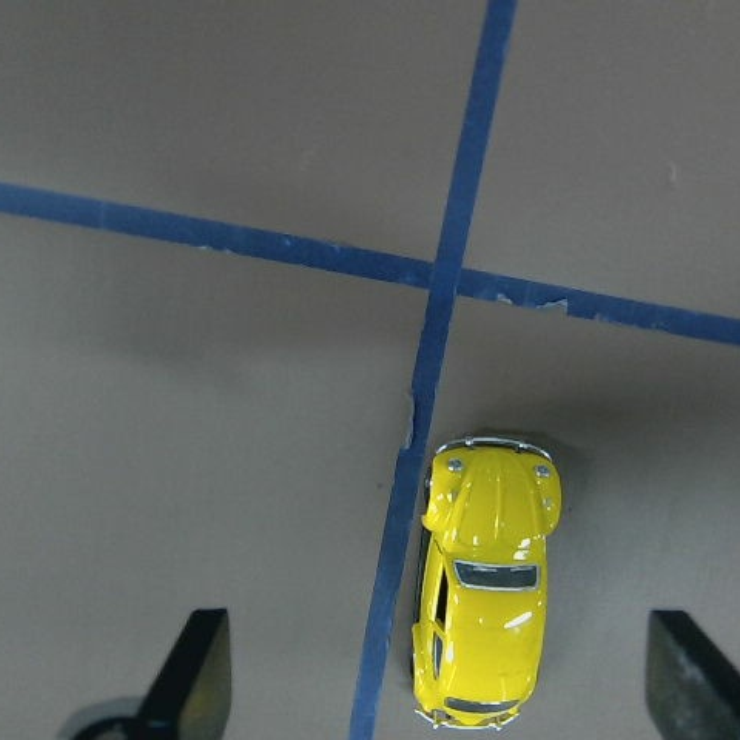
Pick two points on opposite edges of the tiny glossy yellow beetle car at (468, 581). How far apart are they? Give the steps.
Real span ~ 4.5 cm
Edges: (418, 577), (546, 589)
Span in pixels = sqrt((546 - 418)**2 + (589 - 577)**2) = 129 px
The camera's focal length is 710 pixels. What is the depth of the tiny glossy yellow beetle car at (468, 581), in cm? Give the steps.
Depth = focal length * real span / span in pixels = 710 * 4.5 / 129 = 24.8 cm
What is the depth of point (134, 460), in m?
0.25
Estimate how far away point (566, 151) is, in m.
0.25
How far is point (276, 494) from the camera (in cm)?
25.8
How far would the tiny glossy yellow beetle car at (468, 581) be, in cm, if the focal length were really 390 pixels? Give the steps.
Depth = focal length * real span / span in pixels = 390 * 4.5 / 129 = 13.6 cm
